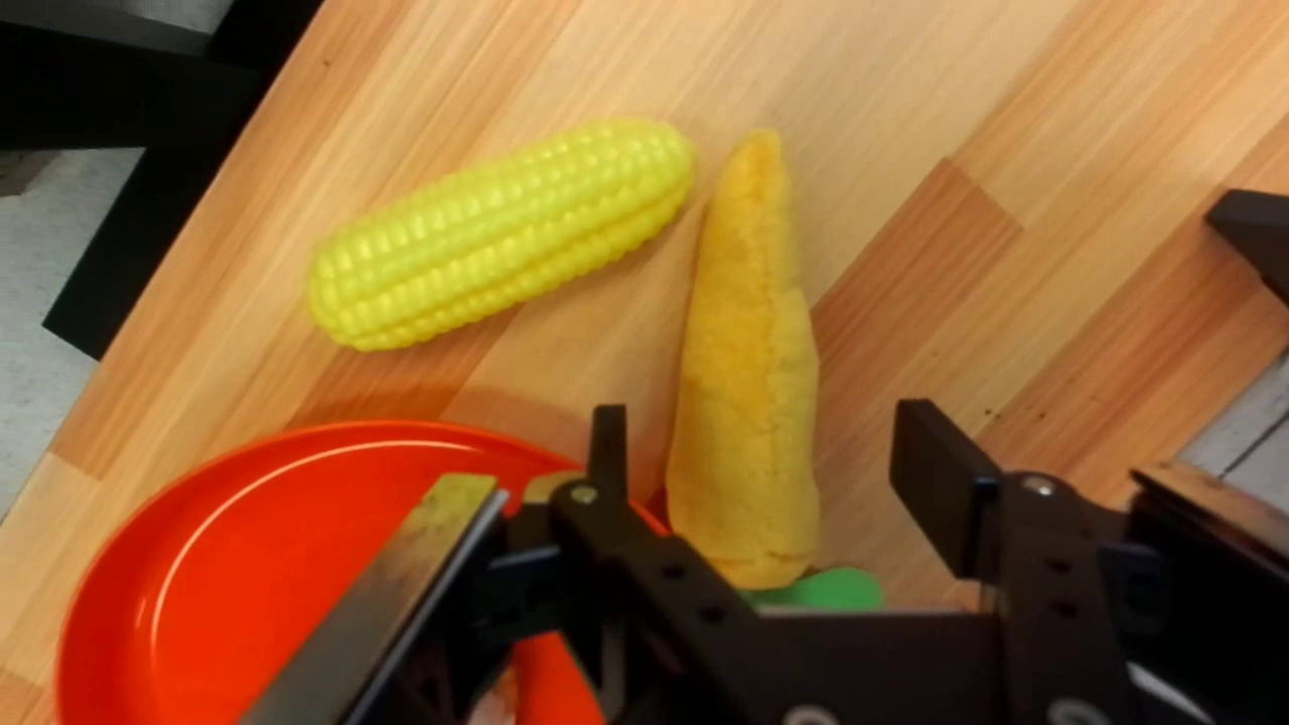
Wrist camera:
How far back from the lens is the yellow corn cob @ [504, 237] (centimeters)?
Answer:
I'd say 15.3 centimeters.
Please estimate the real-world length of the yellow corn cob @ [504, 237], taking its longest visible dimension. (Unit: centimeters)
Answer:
Looks like 9.0 centimeters.
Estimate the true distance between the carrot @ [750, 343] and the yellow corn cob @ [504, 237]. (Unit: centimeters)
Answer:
It comes to 5.7 centimeters.
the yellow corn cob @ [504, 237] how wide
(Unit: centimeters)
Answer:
It measures about 3.1 centimeters.
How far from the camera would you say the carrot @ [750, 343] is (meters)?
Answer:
Its depth is about 0.162 meters.
